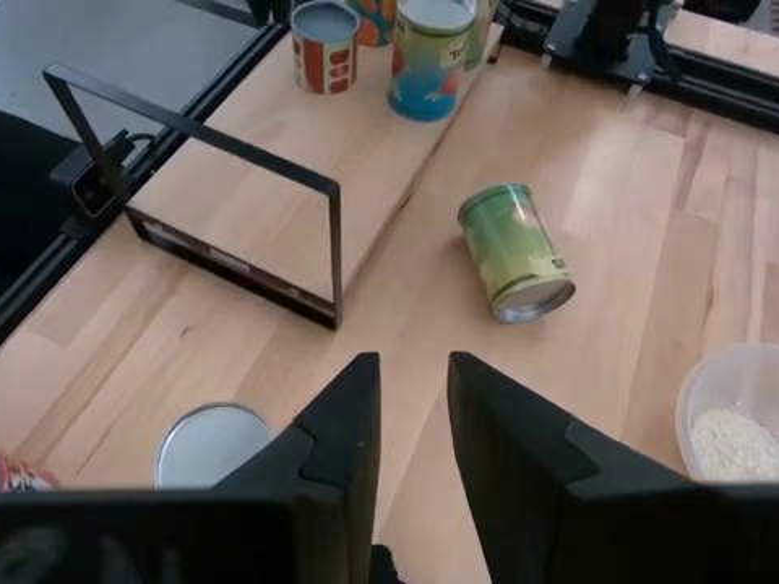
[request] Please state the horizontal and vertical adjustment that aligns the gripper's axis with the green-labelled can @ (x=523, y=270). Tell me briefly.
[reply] It's 0.107 m to the right and 0.070 m down.
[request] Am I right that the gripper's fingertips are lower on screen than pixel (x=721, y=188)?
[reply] Yes.
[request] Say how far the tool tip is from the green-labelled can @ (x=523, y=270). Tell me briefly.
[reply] Distance from the fingertips to the green-labelled can @ (x=523, y=270): 0.312 m.
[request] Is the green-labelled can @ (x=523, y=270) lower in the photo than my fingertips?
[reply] No.
